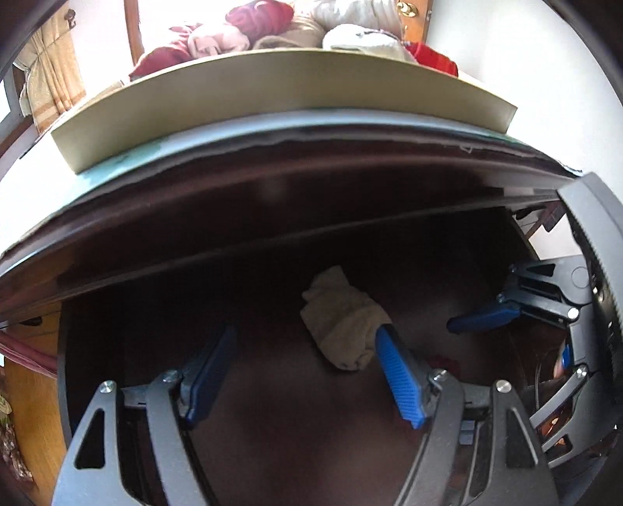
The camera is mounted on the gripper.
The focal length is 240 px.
Q1. Depth estimate for the point at 215,348, please. I need it in inches. No need to be exact.
A1. 4 in from the camera.

Q2. From the camera, how far is the point at 483,357 in inches? No need to be exact.
A2. 7 in or so.

Q3. For my depth test, please say which of the point at 432,393 and the point at 452,285 is the farther object.
A3. The point at 452,285, by depth.

Q4. Estimate depth: the point at 328,473. I need it in inches. No need to be exact.
A4. The point at 328,473 sits about 5 in away.

Q5. What's the range from the camera to the point at 481,325 in inches? No need to be exact.
A5. 6 in.

